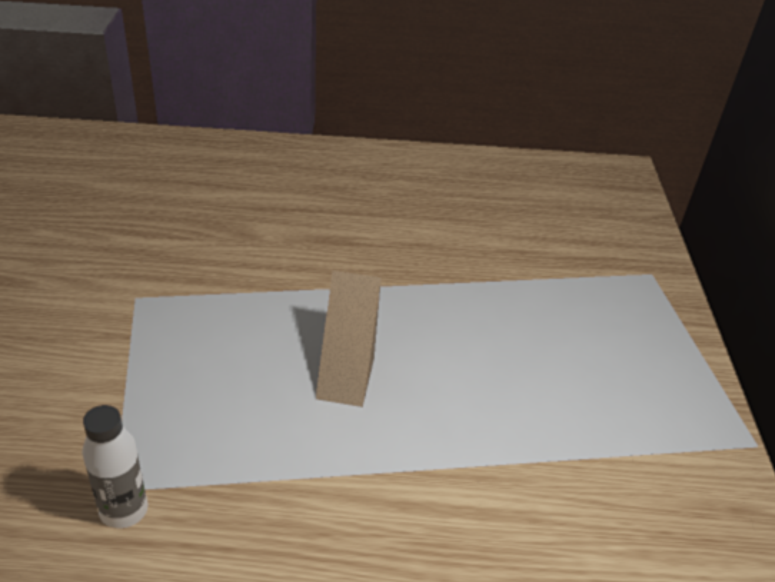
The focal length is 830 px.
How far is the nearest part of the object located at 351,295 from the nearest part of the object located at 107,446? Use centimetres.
19.9

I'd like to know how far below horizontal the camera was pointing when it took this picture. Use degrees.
39

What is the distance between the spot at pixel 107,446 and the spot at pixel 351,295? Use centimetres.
28.9

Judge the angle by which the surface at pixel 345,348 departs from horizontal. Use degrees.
57

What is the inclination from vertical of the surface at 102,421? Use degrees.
90

